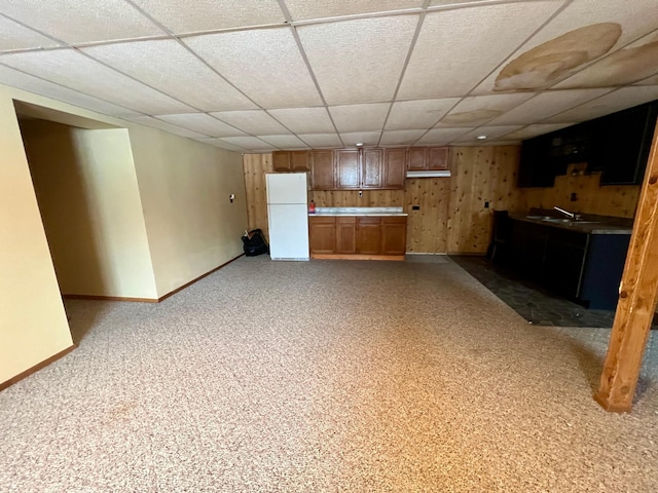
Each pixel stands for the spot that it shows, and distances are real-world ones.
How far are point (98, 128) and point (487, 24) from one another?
12.6 feet

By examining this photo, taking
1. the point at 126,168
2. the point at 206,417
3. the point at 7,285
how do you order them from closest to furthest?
the point at 206,417 → the point at 7,285 → the point at 126,168

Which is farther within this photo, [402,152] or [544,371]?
[402,152]

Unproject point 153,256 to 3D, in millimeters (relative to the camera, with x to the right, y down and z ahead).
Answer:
(-2258, 126, 3375)

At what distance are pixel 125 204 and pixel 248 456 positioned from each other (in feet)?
10.4

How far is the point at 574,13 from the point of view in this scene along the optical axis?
132 centimetres

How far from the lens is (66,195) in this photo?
129 inches

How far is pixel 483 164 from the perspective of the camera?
5164 mm

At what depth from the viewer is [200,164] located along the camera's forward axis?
4.33m

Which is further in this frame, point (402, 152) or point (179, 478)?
point (402, 152)

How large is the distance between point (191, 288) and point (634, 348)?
4535mm

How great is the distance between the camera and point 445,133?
3932mm

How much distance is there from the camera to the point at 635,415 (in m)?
1.62

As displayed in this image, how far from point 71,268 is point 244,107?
3.25 meters

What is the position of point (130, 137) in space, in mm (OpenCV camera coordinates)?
(-2295, -1263, 3023)

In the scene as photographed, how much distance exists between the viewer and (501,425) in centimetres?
157

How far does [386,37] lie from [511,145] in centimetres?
476

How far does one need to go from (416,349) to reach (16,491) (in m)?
2.53

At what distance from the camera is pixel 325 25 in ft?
4.47

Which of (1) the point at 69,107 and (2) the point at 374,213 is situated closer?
(1) the point at 69,107

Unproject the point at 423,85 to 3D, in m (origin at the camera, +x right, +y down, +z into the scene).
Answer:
(0.78, -1.33, 2.16)

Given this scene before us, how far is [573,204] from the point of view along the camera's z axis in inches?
155

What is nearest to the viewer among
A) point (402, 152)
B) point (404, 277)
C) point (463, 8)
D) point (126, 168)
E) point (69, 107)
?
point (463, 8)
